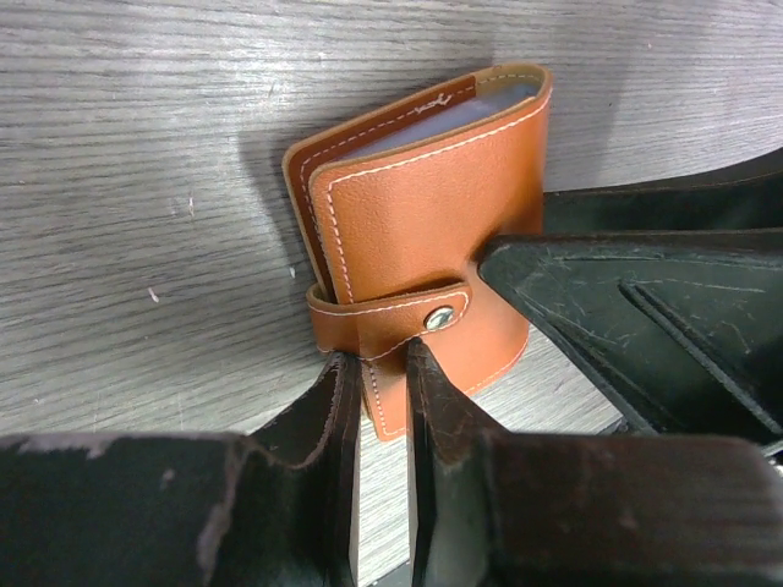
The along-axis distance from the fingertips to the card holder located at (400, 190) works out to 7 mm.
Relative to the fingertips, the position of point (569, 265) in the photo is higher.
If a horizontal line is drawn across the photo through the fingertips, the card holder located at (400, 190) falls above it.
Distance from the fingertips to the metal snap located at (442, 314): 25 mm.
